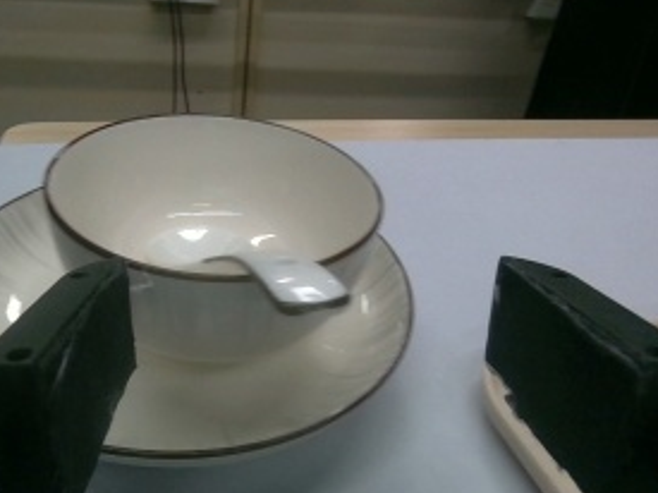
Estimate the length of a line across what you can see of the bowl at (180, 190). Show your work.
Real size ≈ 8.8 cm
Edge pixels: (72, 238), (372, 238)
Size in pixels = 372 − 72 = 300 px
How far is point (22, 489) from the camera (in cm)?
6.5
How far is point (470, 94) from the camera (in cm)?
166.9
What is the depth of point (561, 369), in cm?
7.9
